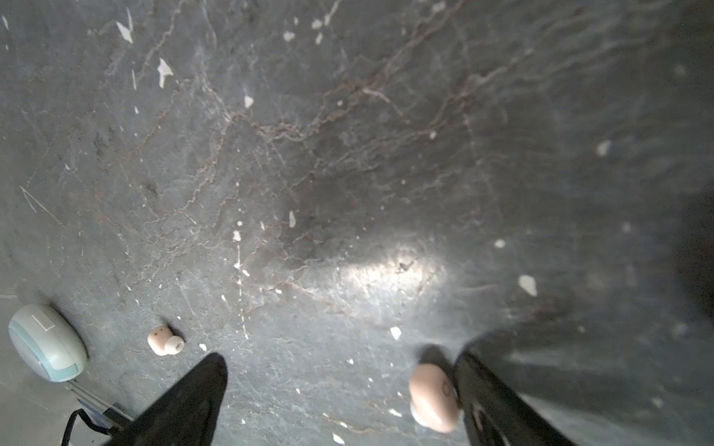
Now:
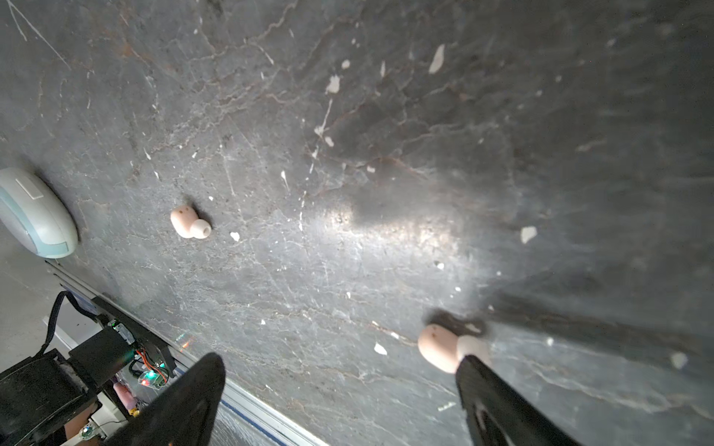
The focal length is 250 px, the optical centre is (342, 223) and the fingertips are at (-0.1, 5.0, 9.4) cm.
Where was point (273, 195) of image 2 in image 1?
[221, 313]
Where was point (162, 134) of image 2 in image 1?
[135, 272]
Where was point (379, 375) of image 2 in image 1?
out of view
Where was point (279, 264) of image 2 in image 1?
[241, 368]
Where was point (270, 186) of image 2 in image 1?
[216, 306]
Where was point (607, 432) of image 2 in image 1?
out of view
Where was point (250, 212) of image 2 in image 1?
[209, 327]
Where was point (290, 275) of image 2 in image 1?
[251, 377]
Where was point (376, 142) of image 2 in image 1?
[275, 272]
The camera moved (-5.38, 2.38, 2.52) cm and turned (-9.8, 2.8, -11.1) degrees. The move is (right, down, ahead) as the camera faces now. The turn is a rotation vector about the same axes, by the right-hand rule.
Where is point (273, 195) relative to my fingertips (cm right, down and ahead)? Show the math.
Match in image 1: (221, 313)
Lens distortion: small
With the camera's turn undone = (221, 313) rotated by (9.8, -2.8, 11.1) degrees = (200, 244)
Shift in x = 200 - 273 = -73 px
Pixels from centre = 200 - 342 = -142 px
Depth = (focal length × move right - pixels from centre × move ahead) / shift = (250 × (-5.38) - (-142) × 2.52) / (-73) = (-1345 - (-357.84)) / (-73) = -987.16 / (-73) = 13.5 cm
Right of the camera = (x - centre x) × depth / focal length = (273 - 342) × 13.5 / 250 = -3.7 cm
Down from the camera = (y - centre y) × depth / focal length = (195 - 223) × 13.5 / 250 = -1.5 cm
Offset = (right, down, depth) - fingertips = (-3.7, -1.5, 13.5) - (-0.1, 5.0, 9.4) = (-3.6, -6.5, 4.1) cm
If I closed now, would that point be between the fingertips? no
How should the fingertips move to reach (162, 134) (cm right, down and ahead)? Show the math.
Match in image 1: (135, 272)
Lens distortion: small, but non-square pixels can throw off triangulation
Estimated depth ≈ 15.7 cm
Right of the camera ≈ -11.3 cm
Down from the camera ≈ -5.3 cm
Offset = (right, down, depth) - fingertips = (-11.3, -5.3, 15.7) - (-0.1, 5.0, 9.4) = (-11.2, -10.3, 6.3) cm
If I closed now, would that point be between the fingertips? no
